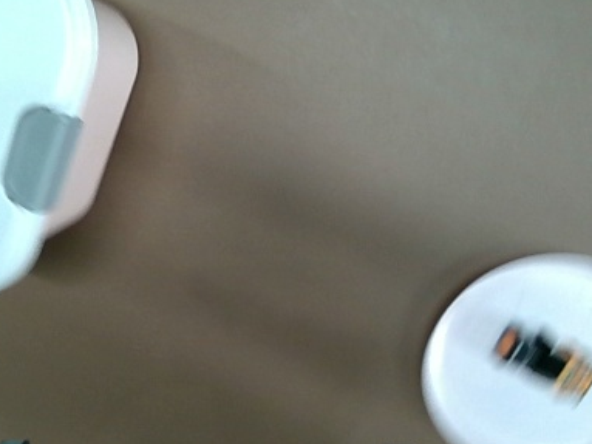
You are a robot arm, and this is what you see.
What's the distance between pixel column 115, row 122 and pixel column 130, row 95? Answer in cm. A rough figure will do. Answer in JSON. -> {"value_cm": 3}
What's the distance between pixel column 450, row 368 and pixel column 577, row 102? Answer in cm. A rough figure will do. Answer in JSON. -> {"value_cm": 23}
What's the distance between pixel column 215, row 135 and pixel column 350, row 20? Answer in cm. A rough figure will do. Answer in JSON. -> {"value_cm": 14}
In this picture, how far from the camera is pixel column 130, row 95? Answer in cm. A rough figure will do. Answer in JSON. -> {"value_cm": 51}
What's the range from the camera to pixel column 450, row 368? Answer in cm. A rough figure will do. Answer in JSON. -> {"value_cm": 50}
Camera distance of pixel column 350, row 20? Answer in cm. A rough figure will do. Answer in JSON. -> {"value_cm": 47}
